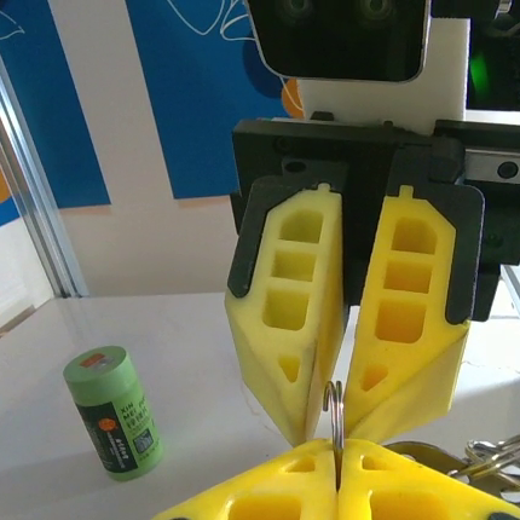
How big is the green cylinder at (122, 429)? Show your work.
True size ~ 11.4 cm
Opposite edges: (89, 350), (141, 474)
Apparent size = sqrt((141 - 89)**2 + (474 - 350)**2) = 134 px
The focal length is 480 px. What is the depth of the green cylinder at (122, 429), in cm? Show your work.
Depth = focal length * true size / apparent size = 480 * 11.4 / 134 = 40.8 cm
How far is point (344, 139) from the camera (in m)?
0.138
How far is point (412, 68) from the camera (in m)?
0.119
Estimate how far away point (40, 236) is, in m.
0.782
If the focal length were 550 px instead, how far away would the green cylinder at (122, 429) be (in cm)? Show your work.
Depth = focal length * true size / apparent size = 550 * 11.4 / 134 = 46.8 cm
